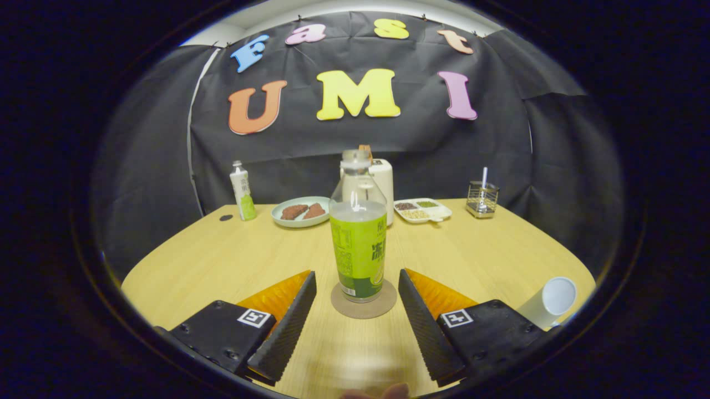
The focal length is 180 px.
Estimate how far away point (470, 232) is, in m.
0.367
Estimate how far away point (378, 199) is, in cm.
16.8
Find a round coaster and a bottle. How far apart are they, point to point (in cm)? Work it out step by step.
Round coaster: at (370, 309), depth ≈ 18.3 cm
Bottle: at (358, 203), depth ≈ 15.9 cm
Offset in the image plane ≈ 15.1 cm
Depth offset = 18.3 − 15.9 = 2.4 cm
Straight-line distance = √(offset in the image plane² + depth offset²) = √(15.1² + 2.4²) = 15.3 cm
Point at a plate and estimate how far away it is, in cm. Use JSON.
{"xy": [297, 223], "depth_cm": 42.2}
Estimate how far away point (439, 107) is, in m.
0.592
